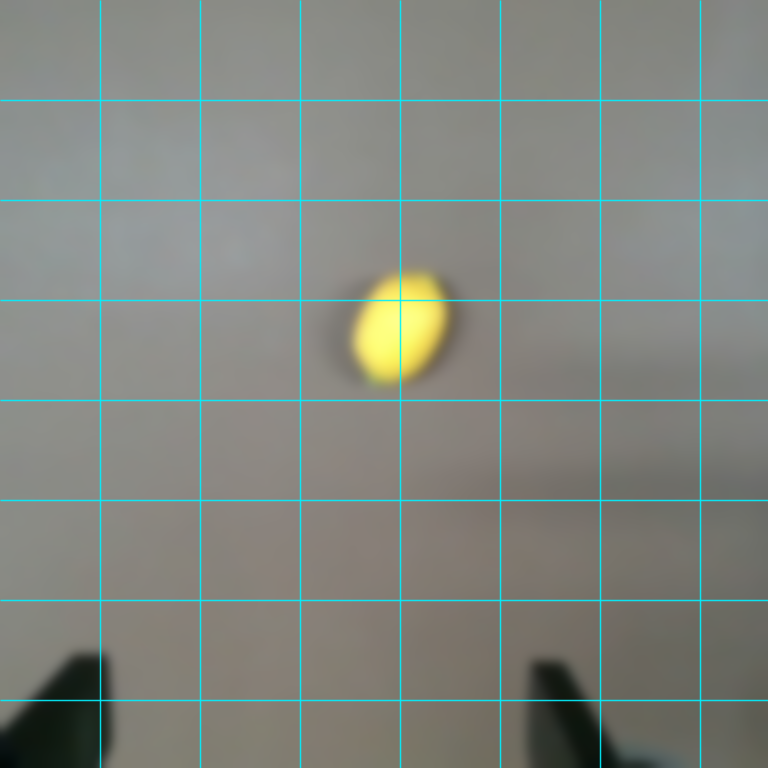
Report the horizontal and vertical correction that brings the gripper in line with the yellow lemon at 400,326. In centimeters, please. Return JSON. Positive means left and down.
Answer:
{"left_cm": -3.6, "down_cm": -10.4}
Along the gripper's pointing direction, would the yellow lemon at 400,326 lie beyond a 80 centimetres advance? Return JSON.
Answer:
{"value": false}
